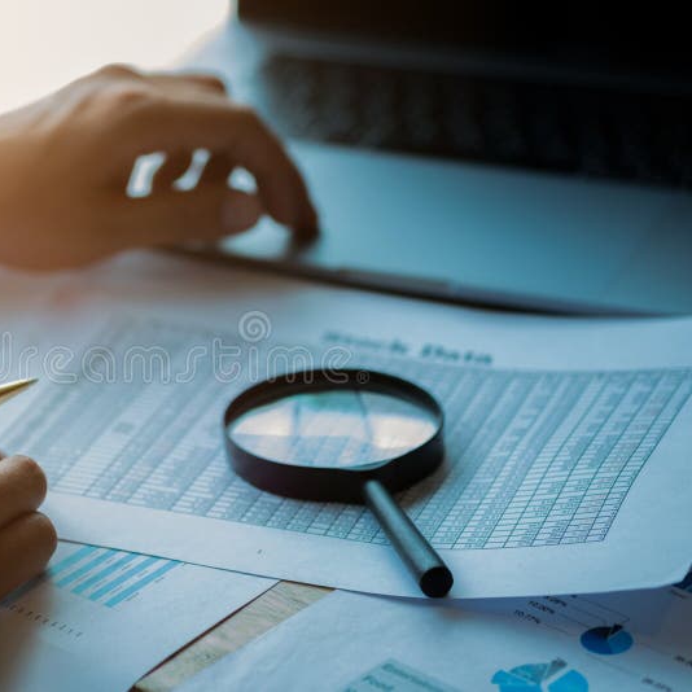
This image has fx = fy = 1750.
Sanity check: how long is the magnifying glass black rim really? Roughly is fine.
7 cm
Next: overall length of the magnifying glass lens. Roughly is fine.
7 cm
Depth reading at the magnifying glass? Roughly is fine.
60 cm
